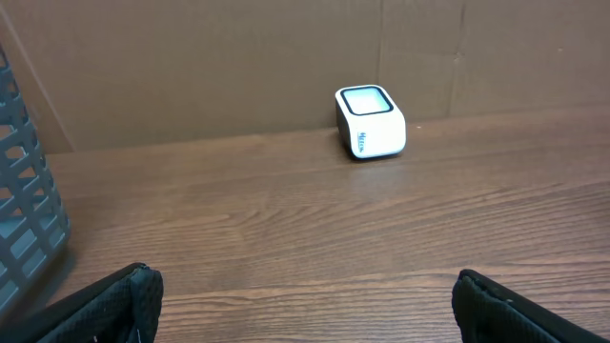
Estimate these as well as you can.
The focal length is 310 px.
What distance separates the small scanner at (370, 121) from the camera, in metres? It's 0.468 m away.
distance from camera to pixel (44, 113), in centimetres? Depth: 61.1 cm.
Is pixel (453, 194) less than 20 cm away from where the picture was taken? No
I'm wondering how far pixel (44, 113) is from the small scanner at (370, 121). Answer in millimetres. About 637 mm, straight-line.
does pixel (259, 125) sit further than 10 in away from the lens Yes
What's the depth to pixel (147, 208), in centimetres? Its depth is about 42.6 cm.
